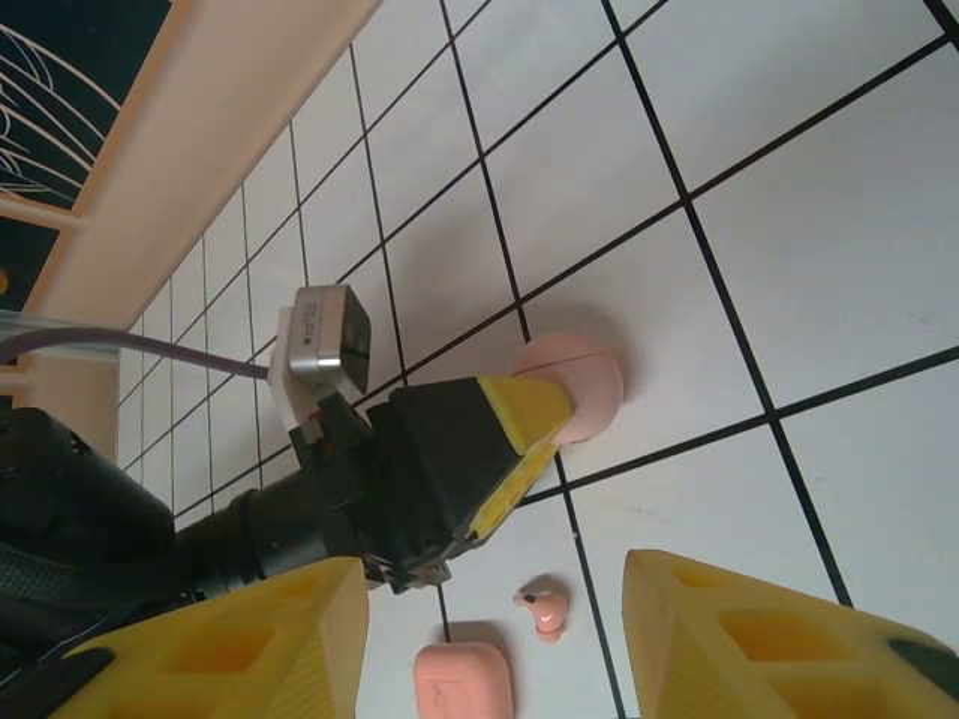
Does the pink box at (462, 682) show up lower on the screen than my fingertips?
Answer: Yes.
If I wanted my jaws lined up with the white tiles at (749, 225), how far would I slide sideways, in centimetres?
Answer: Right: 10.6 centimeters.
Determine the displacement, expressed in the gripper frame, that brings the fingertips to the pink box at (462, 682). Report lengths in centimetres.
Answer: Left: 1.1 centimeters, down: 19.0 centimeters and forward: 11.7 centimeters.
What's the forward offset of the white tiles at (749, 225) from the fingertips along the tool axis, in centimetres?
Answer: 16.9 centimeters.
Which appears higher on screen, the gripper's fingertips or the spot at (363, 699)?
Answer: The gripper's fingertips.
